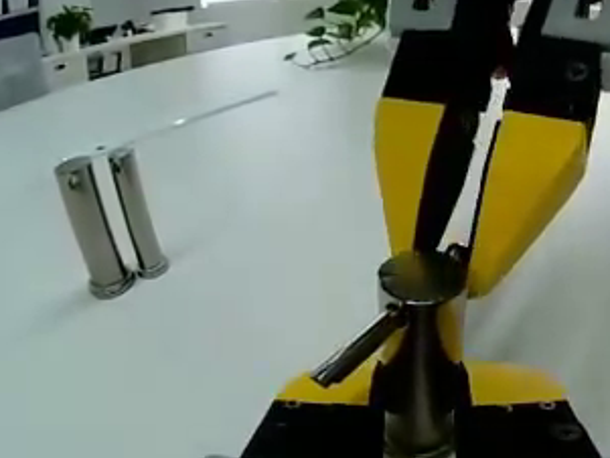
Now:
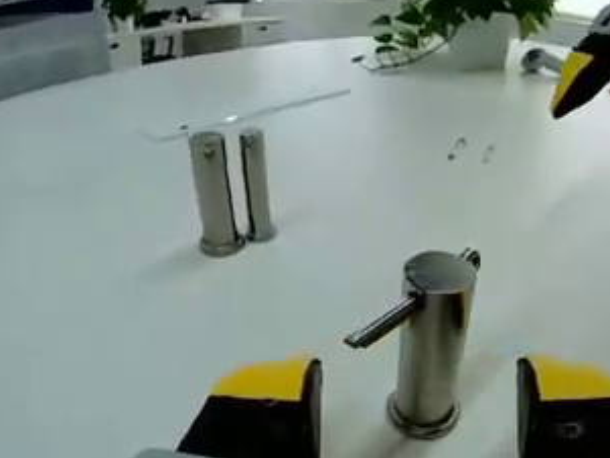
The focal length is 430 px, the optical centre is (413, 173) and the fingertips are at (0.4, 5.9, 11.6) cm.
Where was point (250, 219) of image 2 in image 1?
[136, 253]
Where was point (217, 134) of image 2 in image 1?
[85, 160]
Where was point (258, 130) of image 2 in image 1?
[129, 151]
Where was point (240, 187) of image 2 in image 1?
[118, 218]
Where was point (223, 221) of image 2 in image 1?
[108, 259]
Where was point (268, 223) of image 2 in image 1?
[158, 255]
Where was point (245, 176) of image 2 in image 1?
[122, 204]
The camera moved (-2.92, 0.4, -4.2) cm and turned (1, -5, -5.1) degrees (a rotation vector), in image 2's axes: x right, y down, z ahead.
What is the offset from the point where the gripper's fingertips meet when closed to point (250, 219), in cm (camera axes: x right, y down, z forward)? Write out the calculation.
In image 1: (136, 253)
Lens distortion: too large to triangulate
Depth ≈ 22.7 cm
Right of the camera ≈ -9.1 cm
Down from the camera ≈ 2.6 cm
From the fingertips = (right, down, depth) - fingertips = (-9.1, 2.6, 22.7) - (0.4, 5.9, 11.6) = (-9.5, -3.3, 11.1) cm
Between the fingers? no
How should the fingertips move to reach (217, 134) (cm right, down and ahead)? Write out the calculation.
In image 1: (85, 160)
Lens distortion: too large to triangulate
Depth ≈ 20.5 cm
Right of the camera ≈ -10.1 cm
Down from the camera ≈ -2.0 cm
From the fingertips = (right, down, depth) - fingertips = (-10.1, -2.0, 20.5) - (0.4, 5.9, 11.6) = (-10.5, -7.9, 8.9) cm
Between the fingers? no
